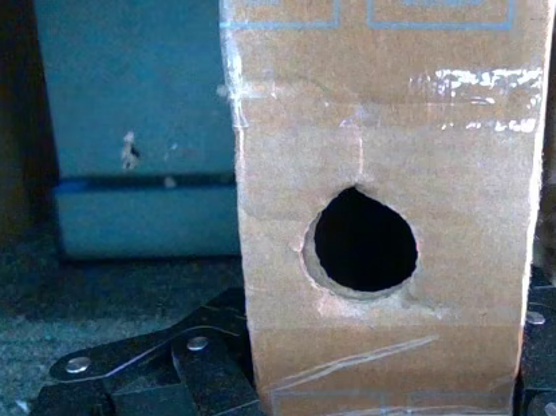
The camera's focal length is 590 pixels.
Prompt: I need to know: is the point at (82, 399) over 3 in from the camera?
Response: Yes.

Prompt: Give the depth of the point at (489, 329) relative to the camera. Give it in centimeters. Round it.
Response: ~10 cm.

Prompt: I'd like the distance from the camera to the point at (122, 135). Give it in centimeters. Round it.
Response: ~34 cm.

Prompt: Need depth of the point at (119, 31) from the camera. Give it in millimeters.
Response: ~326 mm.

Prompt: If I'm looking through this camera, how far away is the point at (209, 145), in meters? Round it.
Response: ~0.34 m.

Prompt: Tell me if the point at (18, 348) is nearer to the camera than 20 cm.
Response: No.

